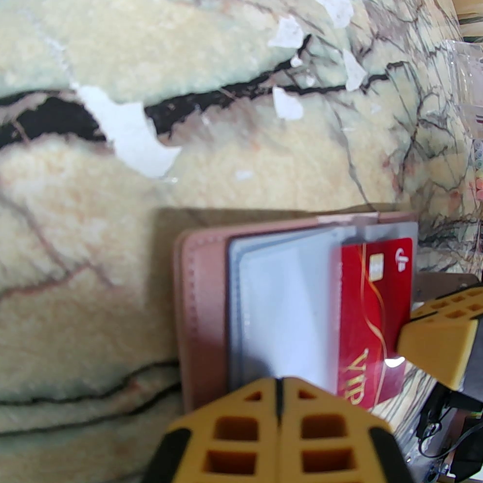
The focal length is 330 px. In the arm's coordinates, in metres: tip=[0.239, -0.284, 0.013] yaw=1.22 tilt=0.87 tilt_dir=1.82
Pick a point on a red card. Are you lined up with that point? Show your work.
Red card: at (375, 302)
Spot straight below the gripper: (244, 371)
Offset right in the picture ≈ 0.059 m
Offset up in the picture ≈ 0.015 m
Picture right, in the arm's axes = (cos(yaw), sin(yaw)) = (cos(1.22), sin(1.22)) = (0.344, 0.939)
Picture up, in the arm's axes = (-sin(yaw), cos(yaw)) = (-0.939, 0.344)
Move = offset right × picture right + offset up × picture up = 0.059 × (0.344, 0.939) + 0.015 × (-0.939, 0.344) = (0.006, 0.061) m
Goal = tip + move = (0.239, -0.284) + (0.006, 0.061) = (0.245, -0.223) m
Length of the move = √(0.006² + 0.061²) = 0.061 m
Lined up (within 0.02 m)? 0.061 ≥ 0.02, so no
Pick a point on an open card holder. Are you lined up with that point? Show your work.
Open card holder: at (199, 302)
Spot straight below the gripper: (244, 371)
Offset right in the picture ≈ -0.020 m
Offset up in the picture ≈ 0.029 m
Picture right, in the arm's axes = (cos(yaw), sin(yaw)) = (cos(1.22), sin(1.22)) = (0.344, 0.939)
Picture up, in the arm's axes = (-sin(yaw), cos(yaw)) = (-0.939, 0.344)
Move = offset right × picture right + offset up × picture up = -0.020 × (0.344, 0.939) + 0.029 × (-0.939, 0.344) = (-0.034, -0.009) m
Goal = tip + move = (0.239, -0.284) + (-0.034, -0.009) = (0.205, -0.293) m
Length of the move = √((-0.034)² + (-0.009)²) = 0.035 m
Lined up (within 0.02 m)? 0.035 ≥ 0.02, so no
